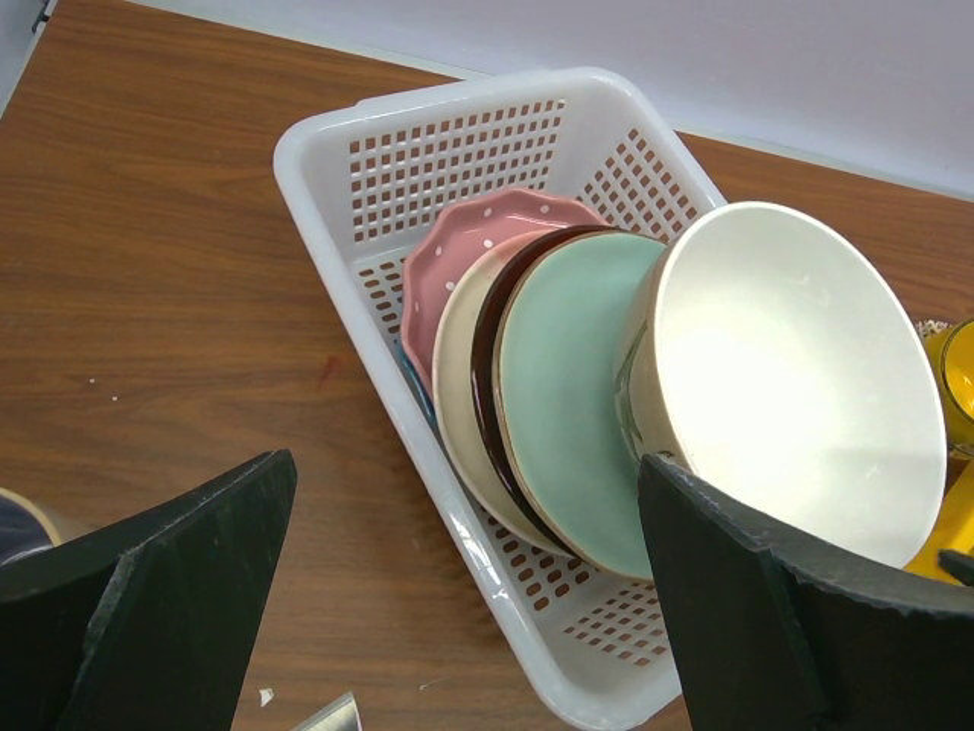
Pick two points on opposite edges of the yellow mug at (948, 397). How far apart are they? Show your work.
Real size: about 7.9 cm
Endpoints: (948, 328), (948, 439)
Size in the image = 439 - 328 = 111 px
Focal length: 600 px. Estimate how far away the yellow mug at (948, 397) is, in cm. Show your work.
Depth = focal length * real size / size in the image = 600 * 7.9 / 111 = 42.7 cm
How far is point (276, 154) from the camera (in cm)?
31.6
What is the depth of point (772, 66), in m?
0.55
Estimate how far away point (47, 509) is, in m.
0.31
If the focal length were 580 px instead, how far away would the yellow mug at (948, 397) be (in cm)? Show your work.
Depth = focal length * real size / size in the image = 580 * 7.9 / 111 = 41.3 cm
